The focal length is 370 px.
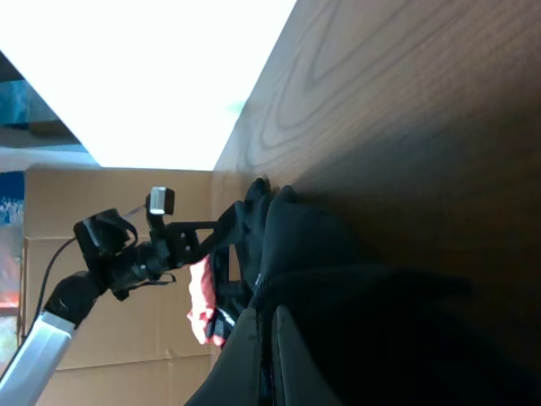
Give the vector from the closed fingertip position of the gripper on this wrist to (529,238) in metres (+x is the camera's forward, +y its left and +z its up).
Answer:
(0.035, -0.093, 0.022)

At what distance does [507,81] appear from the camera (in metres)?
0.139

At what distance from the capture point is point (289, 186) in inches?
15.46

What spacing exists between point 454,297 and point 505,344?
2.8cm

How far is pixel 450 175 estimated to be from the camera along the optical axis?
6.60 inches

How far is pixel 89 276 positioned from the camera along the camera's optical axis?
0.533 meters

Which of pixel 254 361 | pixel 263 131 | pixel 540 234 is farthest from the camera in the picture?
pixel 263 131

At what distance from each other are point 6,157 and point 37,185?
14.4 centimetres

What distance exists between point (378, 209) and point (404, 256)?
37 mm

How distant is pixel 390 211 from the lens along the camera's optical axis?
0.214m

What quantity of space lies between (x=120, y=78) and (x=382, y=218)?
540 mm

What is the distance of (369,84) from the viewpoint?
23.8 centimetres

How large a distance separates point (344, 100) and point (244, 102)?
447mm

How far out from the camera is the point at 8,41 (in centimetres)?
47.6

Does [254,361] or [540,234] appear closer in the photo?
[254,361]

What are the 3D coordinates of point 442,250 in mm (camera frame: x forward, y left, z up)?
(172, -81, -22)

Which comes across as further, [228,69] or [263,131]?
[228,69]

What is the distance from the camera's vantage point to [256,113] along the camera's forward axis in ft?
1.873

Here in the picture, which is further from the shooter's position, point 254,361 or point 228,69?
point 228,69

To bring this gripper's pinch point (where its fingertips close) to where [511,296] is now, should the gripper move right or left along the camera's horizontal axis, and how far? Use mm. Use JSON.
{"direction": "right", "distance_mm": 91}

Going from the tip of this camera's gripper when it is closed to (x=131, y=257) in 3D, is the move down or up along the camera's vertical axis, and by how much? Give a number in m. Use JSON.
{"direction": "down", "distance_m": 0.048}

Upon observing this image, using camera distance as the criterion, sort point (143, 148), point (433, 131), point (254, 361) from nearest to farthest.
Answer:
1. point (254, 361)
2. point (433, 131)
3. point (143, 148)

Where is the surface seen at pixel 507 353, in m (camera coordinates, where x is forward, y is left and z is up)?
(0.138, -0.089, -0.057)

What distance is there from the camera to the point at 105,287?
547mm

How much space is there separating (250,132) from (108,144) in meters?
0.574

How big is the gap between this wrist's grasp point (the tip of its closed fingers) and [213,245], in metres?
0.466

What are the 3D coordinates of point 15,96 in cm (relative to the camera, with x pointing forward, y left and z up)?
(118.2, 83.9, 35.0)
